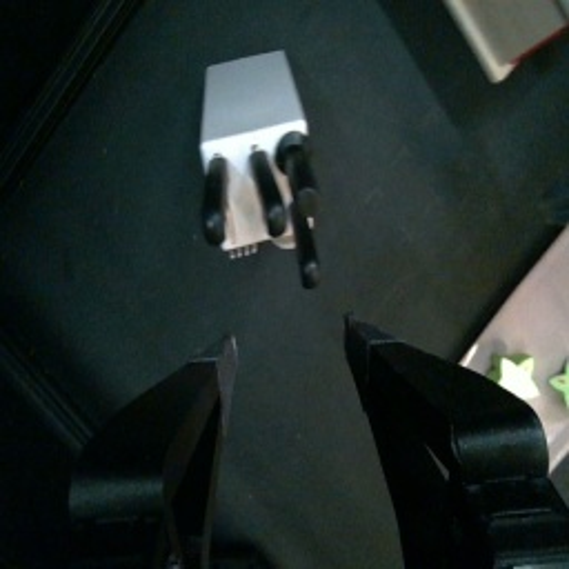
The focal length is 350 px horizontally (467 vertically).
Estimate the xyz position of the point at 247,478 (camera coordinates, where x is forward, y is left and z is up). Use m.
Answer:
(0.387, 0.042, -0.160)

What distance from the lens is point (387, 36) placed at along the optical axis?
1.119 feet

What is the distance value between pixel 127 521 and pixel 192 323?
30.7 centimetres

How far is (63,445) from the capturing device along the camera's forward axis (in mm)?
356

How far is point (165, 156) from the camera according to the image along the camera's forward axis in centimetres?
34.9

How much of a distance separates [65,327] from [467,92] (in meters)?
0.45

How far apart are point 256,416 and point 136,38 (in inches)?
12.26

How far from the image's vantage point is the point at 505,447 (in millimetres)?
72

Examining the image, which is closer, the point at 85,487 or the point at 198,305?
the point at 85,487

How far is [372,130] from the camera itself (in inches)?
13.79

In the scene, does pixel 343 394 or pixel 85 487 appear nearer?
pixel 85 487

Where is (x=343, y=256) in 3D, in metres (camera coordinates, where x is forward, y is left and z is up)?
(0.363, -0.060, 0.024)

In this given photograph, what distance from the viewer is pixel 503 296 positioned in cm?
37.2

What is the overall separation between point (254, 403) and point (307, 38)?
285mm

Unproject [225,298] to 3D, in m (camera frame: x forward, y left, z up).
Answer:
(0.366, 0.063, -0.009)

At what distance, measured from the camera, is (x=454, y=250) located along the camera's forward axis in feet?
1.20

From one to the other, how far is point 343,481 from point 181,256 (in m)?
0.26

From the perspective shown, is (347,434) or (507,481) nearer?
(507,481)

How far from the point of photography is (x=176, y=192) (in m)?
0.35

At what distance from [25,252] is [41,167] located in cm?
6.8

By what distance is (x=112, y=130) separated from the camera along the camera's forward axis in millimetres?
345
